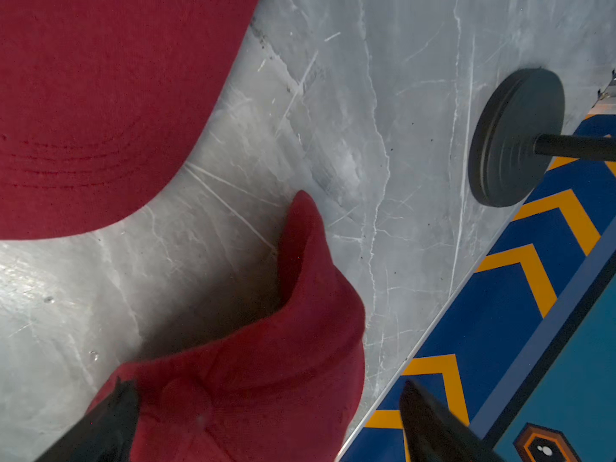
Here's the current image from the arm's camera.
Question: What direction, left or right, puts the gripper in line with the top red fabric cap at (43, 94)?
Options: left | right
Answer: left

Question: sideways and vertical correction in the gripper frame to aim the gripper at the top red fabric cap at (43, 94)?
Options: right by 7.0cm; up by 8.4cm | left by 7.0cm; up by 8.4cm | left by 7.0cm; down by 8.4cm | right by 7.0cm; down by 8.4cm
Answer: left by 7.0cm; up by 8.4cm

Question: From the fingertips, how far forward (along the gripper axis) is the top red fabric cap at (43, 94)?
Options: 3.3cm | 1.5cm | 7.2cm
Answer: 3.3cm

